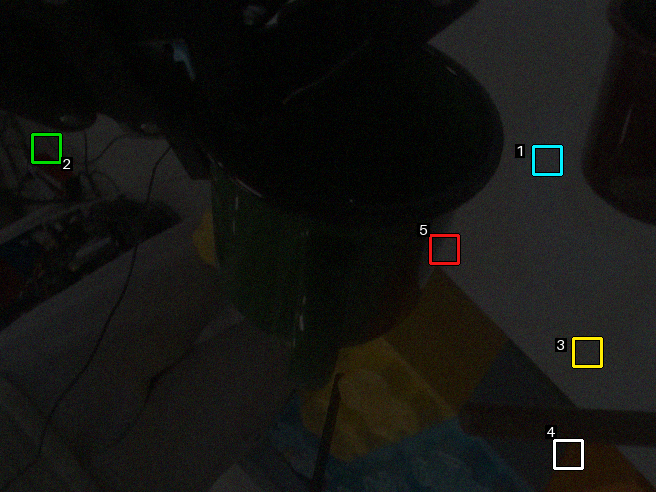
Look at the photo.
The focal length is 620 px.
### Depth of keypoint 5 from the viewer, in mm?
549

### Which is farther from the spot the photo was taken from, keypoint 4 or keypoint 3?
keypoint 4

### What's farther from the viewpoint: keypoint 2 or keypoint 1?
keypoint 2

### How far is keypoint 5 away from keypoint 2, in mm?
2008

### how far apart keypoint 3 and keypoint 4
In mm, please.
386

